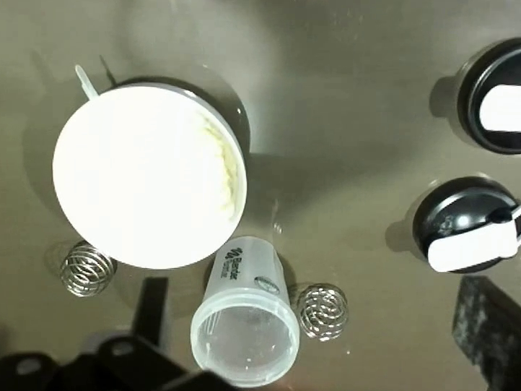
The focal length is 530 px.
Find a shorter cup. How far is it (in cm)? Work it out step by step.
Pixel: (246, 296)
Endpoints: (204, 296), (300, 331)
Size in pixels = √((300 - 204)² + (331 - 296)²) = 102 px
Real size ≈ 8.3 cm
Depth = focal length × real size / size in pixels = 530 × 8.3 / 102 = 43.1 cm
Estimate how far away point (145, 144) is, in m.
0.43
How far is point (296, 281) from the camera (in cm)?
55.9
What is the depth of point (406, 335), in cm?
57.9
